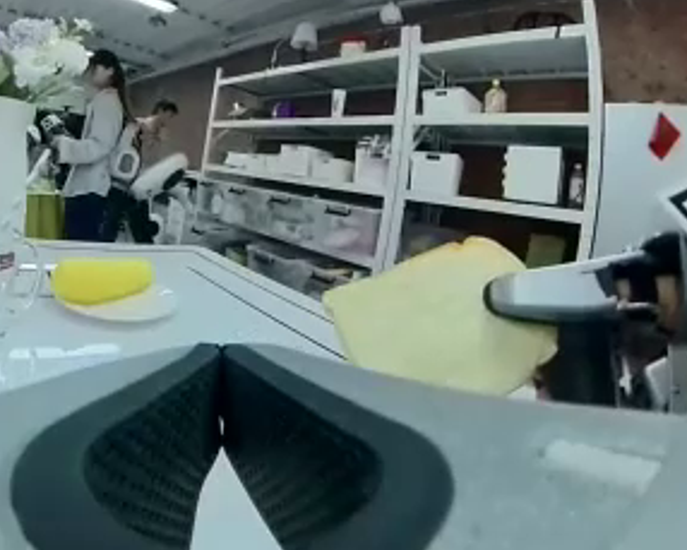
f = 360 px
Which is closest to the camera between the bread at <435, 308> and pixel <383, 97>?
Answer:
The nearer one is the bread at <435, 308>.
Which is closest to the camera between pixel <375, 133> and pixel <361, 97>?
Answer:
The nearer one is pixel <375, 133>.
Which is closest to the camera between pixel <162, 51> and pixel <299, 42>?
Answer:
The nearer one is pixel <299, 42>.
